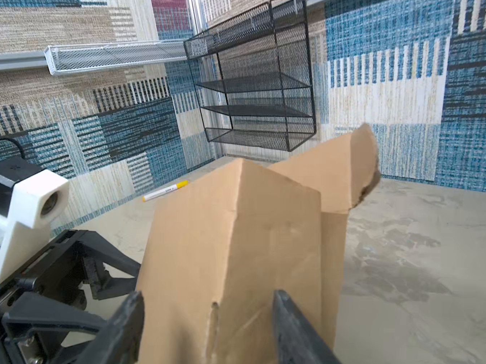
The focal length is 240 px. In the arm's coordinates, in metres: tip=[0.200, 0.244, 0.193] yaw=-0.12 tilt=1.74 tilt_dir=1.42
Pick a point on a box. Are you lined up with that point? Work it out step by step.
Box: at (248, 234)
Spot straight below the gripper: (204, 308)
Error right in the picture ≈ 0.022 m
Error up in the picture ≈ 0.013 m
Picture right, in the arm's axes = (cos(yaw), sin(yaw)) = (cos(-0.12), sin(-0.12)) = (0.993, -0.120)
Picture up, in the arm's axes = (-sin(yaw), cos(yaw)) = (0.120, 0.993)
Move = error right · picture right + error up · picture up = 0.022 · (0.993, -0.120) + 0.013 · (0.120, 0.993) = (0.023, 0.010) m
New position = tip + move = (0.200, 0.244) + (0.023, 0.010) = (0.223, 0.254) m
Length of the move = √(0.023² + 0.010²) = 0.025 m
Lined up (within 0.02 m)? 0.025 ≥ 0.02, so no
